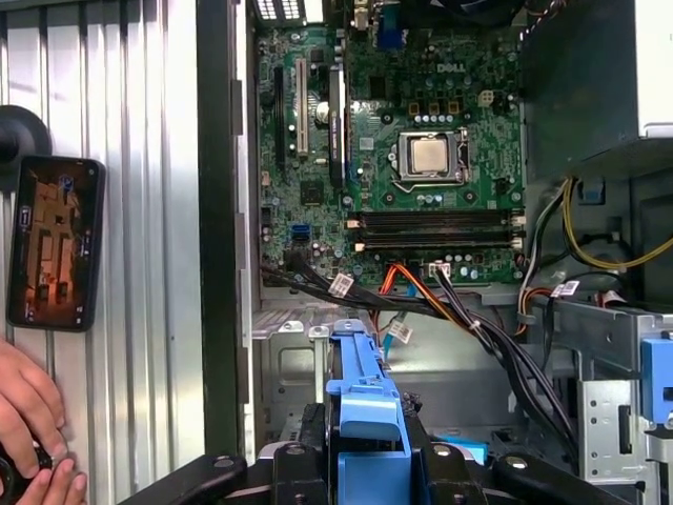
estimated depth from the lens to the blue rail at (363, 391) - 134mm
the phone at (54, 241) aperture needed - 84mm
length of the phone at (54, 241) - 165mm
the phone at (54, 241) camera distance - 392mm
